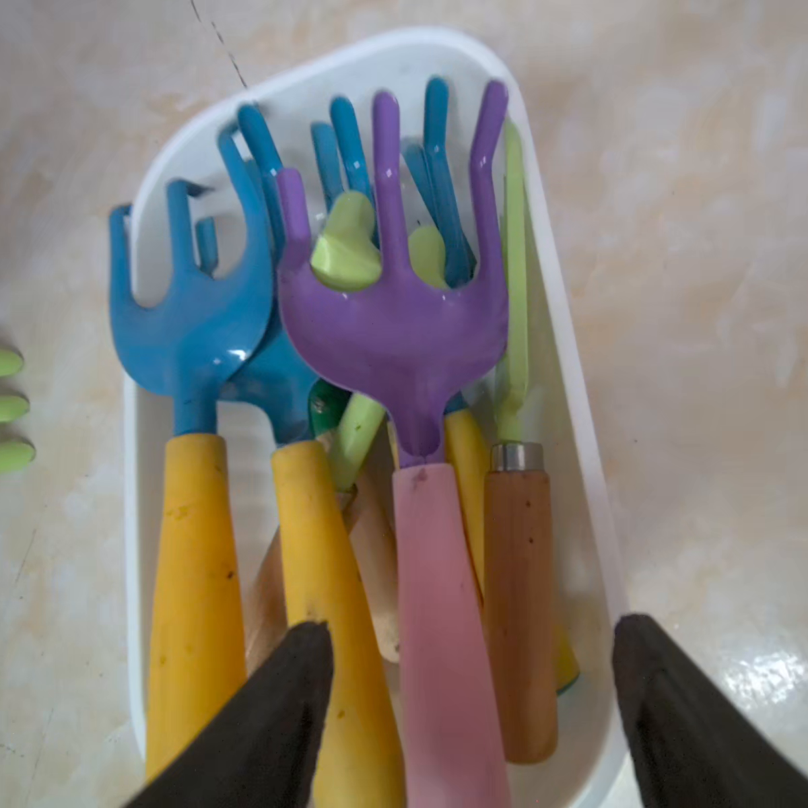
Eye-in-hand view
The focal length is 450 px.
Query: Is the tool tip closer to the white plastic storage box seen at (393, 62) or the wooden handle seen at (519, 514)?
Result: The wooden handle is nearer.
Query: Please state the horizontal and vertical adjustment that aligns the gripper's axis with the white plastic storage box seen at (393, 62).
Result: Move the gripper 0.030 m left and 0.117 m up.
